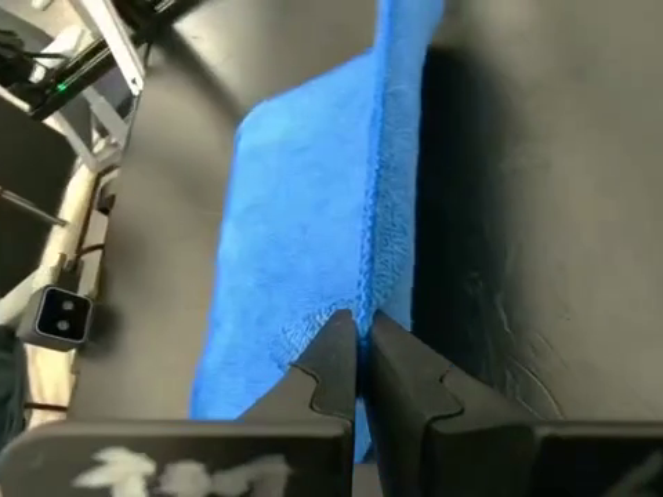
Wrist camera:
Operator: How far is the spot at pixel x=196, y=343 from me, looking through this camera?
(a) 7.0 in (b) 20.7 in (c) 12.1 in (d) 4.1 in
Robot: (c) 12.1 in
Operator: Report the depth difference of the spot at pixel x=116, y=195 with respect to the spot at pixel x=314, y=396.
(a) 15.0 in (b) 7.8 in (c) 28.7 in
Robot: (a) 15.0 in
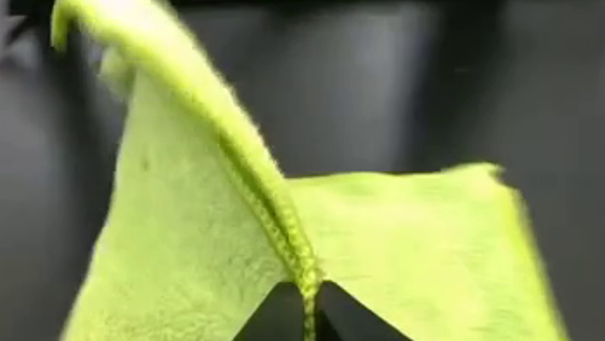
Operator: How far is the spot at pixel x=253, y=149 from me, looking through this camera?
(a) 4.8 in (b) 2.9 in
Robot: (a) 4.8 in
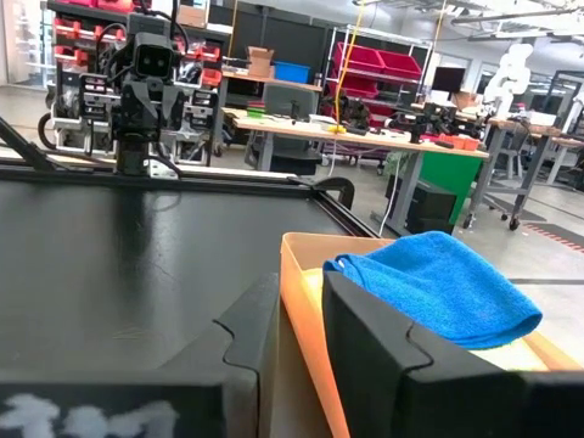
Operator: How far is the spot at pixel x=451, y=332 from me, looking through this camera?
(a) 25.9 in (b) 118.5 in (c) 55.5 in (d) 12.1 in
Robot: (d) 12.1 in
